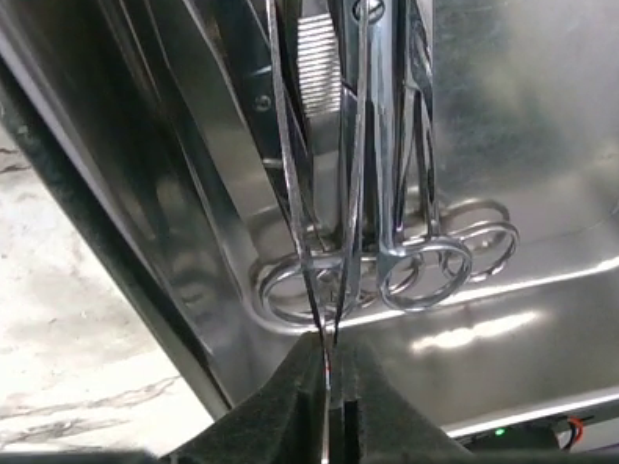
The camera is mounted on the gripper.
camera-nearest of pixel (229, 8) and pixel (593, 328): pixel (229, 8)
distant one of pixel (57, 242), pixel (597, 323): pixel (597, 323)
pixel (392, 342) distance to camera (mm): 211
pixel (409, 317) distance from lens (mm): 211
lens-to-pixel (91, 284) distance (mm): 170
